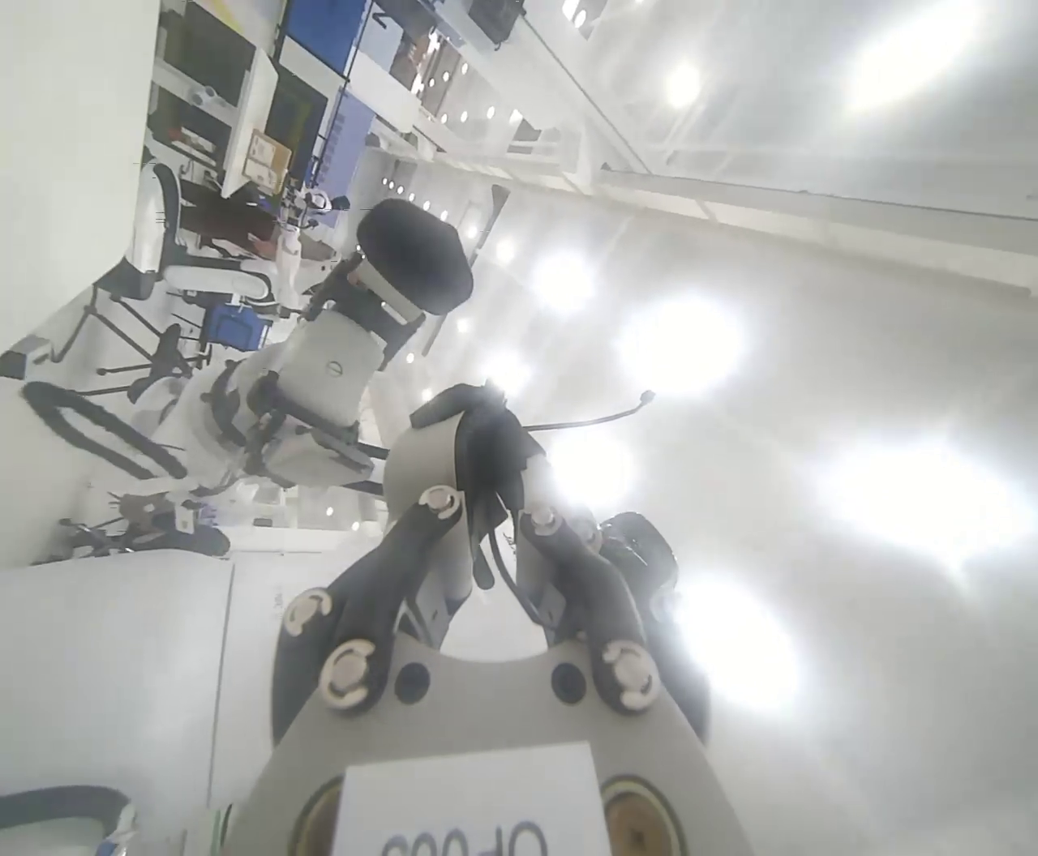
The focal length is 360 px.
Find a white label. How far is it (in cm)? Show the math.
Pixel: (535, 801)
Edges: (341, 799), (600, 799)
Size in pixels = 600 - 341 = 259 px
Actual size ≈ 3.5 cm
Distance from the camera = focal length × actual size / size in pixels = 360 × 3.5 / 259 = 4.9 cm
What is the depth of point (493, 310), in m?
6.09
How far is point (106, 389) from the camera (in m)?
2.56
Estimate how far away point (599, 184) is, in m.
4.71
